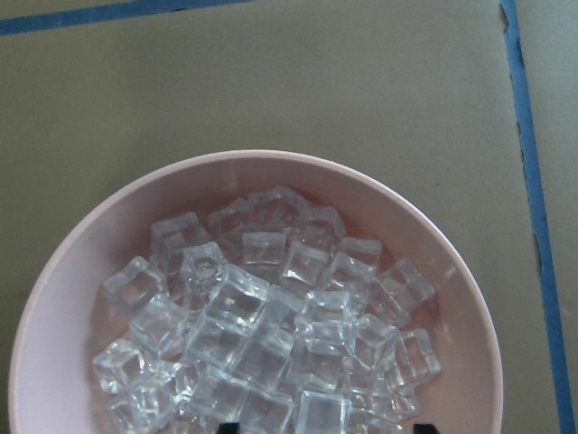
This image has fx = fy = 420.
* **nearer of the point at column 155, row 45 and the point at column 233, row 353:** the point at column 233, row 353
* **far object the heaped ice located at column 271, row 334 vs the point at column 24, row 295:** the point at column 24, row 295
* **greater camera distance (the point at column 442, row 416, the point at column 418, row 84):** the point at column 418, row 84
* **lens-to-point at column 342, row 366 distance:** 209 mm
